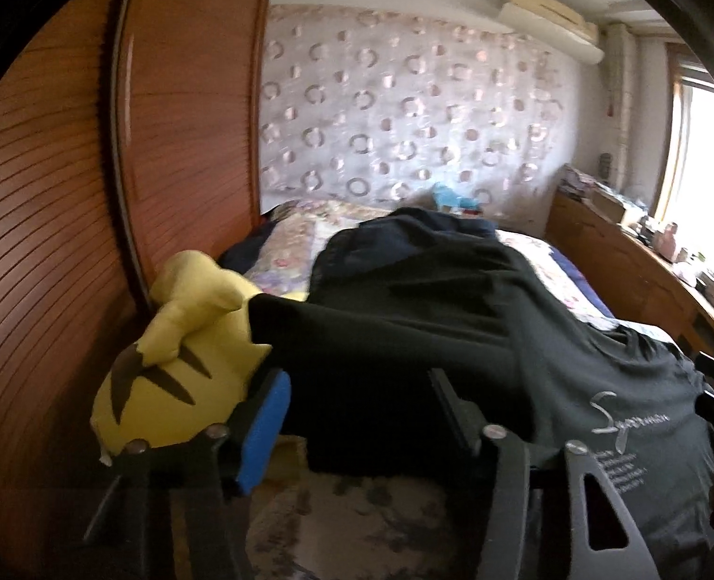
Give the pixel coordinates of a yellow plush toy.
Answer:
(x=173, y=364)
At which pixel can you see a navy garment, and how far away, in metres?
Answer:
(x=424, y=227), 0.301 metres
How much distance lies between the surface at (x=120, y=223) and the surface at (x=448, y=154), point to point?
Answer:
1.934 metres
